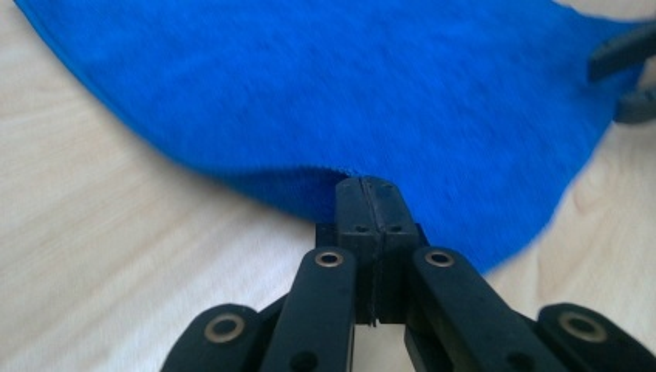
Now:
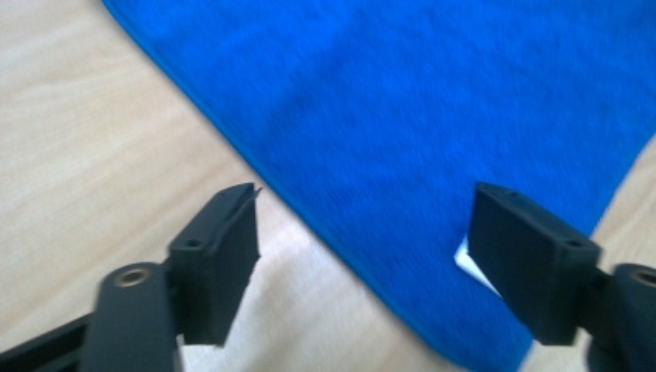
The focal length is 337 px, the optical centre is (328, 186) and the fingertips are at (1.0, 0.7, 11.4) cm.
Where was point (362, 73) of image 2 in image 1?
[314, 110]
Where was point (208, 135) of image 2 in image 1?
[164, 184]
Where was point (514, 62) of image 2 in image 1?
[461, 102]
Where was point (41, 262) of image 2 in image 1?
out of view
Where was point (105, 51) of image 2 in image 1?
[43, 87]
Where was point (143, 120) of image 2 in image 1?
[88, 167]
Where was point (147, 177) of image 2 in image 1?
[94, 235]
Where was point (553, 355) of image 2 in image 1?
out of view
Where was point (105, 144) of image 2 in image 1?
[42, 196]
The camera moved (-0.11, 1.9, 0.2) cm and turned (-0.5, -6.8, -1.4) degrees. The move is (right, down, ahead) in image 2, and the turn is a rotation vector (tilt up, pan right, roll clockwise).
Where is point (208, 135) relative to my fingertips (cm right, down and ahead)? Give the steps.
In image 1: (164, 184)
Lens distortion: small
With the camera's turn undone = (164, 184) rotated by (0.5, 6.8, 1.4) degrees = (211, 178)
Shift in y = 178 - 135 = 43 px
Pixels from centre = 178 - 186 = -8 px
Depth = (focal length * move down - pixels from centre * move ahead) / shift = (337 * 1.9 - (-8) * 0.2) / 43 = (640.3 - (-1.6)) / 43 = 641.9 / 43 = 14.9 cm
Right of the camera = (x - centre x) * depth / focal length = (208 - 328) * 14.9 / 337 = -5.3 cm
Down from the camera = (y - centre y) * depth / focal length = (135 - 186) * 14.9 / 337 = -2.3 cm
From the fingertips = (right, down, depth) - fingertips = (-5.3, -2.3, 14.9) - (1.0, 0.7, 11.4) = (-6.3, -3.0, 3.5) cm
Between the fingers? no
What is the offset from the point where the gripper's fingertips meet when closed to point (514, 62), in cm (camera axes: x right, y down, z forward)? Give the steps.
In image 1: (461, 102)
Lens distortion: small
With the camera's turn undone = (461, 102) rotated by (0.5, 6.8, 1.4) degrees = (512, 98)
Shift in y = 98 - 62 = 36 px
Pixels from centre = 98 - 186 = -88 px
Depth = (focal length * move down - pixels from centre * move ahead) / shift = (337 * 1.9 - (-88) * 0.2) / 36 = (640.3 - (-17.6)) / 36 = 657.9 / 36 = 18.3 cm
Right of the camera = (x - centre x) * depth / focal length = (514 - 328) * 18.3 / 337 = 10.1 cm
Down from the camera = (y - centre y) * depth / focal length = (62 - 186) * 18.3 / 337 = -6.7 cm
From the fingertips = (right, down, depth) - fingertips = (10.1, -6.7, 18.3) - (1.0, 0.7, 11.4) = (9.1, -7.4, 6.9) cm
Between the fingers? no
